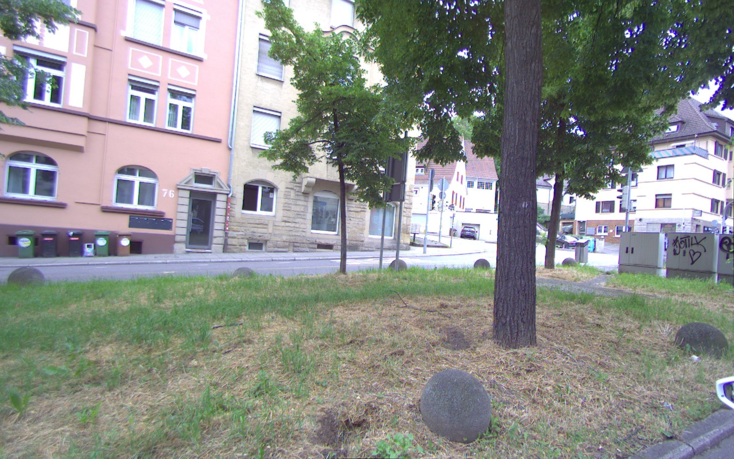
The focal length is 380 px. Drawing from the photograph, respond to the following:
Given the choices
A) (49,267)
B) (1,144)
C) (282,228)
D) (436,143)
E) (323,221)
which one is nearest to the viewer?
(436,143)

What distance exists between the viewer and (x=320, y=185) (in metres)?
18.9

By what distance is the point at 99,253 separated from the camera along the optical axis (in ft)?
46.0

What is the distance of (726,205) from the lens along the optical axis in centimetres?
4431

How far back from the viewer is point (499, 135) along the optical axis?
4171 millimetres

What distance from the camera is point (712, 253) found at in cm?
1073

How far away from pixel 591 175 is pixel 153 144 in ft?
52.1

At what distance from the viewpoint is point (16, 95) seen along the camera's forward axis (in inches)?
232

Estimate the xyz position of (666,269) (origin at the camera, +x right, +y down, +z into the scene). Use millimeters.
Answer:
(9172, 1097, 11628)

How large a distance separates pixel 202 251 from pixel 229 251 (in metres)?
1.13

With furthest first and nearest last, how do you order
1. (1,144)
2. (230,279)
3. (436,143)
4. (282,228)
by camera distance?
(282,228), (1,144), (230,279), (436,143)

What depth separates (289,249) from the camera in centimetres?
1791

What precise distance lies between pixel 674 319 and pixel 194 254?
14.5 meters

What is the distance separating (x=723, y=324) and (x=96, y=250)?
1760 centimetres

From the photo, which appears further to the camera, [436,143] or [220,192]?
[220,192]

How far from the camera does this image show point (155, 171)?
15.4 m

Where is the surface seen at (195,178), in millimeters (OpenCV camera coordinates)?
(-7585, -2270, 16396)

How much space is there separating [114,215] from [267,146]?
10.4 meters

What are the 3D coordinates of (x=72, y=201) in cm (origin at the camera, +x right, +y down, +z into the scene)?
(-1115, -111, 1410)

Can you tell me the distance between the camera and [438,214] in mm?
46727

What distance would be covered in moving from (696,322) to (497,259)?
385 centimetres

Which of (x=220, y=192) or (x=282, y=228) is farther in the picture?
(x=282, y=228)

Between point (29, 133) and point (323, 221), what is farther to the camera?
point (323, 221)
